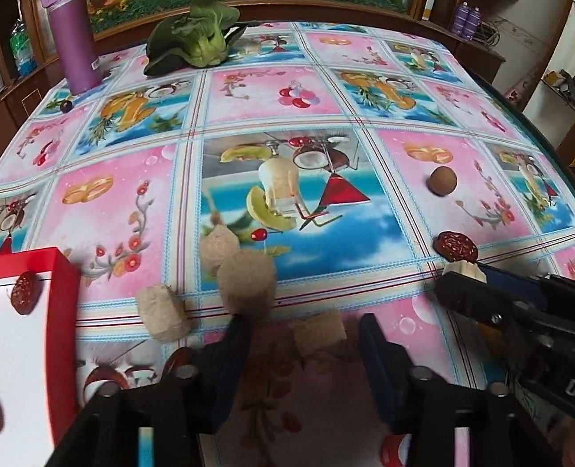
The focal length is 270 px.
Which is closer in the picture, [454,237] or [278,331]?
[278,331]

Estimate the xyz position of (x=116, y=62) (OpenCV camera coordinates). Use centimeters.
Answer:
(-31.3, -31.5, 34.9)

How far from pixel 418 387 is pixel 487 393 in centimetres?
2.3

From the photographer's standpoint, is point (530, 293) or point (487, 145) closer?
point (530, 293)

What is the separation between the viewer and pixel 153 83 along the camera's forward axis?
0.274 metres

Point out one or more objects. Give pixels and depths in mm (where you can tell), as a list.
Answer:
- red tray [64,297]
- chunk [319,335]: 115 mm

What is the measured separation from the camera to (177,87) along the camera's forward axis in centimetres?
26.3

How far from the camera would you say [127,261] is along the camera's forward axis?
0.464 ft

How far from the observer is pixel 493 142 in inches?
9.68

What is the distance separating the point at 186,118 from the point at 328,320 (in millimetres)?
209

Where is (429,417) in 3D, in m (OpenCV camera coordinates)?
(0.037, 0.047, 0.051)

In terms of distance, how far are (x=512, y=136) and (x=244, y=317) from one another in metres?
0.410

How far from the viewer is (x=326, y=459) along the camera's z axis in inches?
3.49

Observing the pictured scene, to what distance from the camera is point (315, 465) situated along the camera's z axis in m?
0.087

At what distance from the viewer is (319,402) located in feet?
0.344

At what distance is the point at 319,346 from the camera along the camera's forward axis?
11.6 cm

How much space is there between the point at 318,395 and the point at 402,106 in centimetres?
28.6

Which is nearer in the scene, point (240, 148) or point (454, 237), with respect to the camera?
point (454, 237)
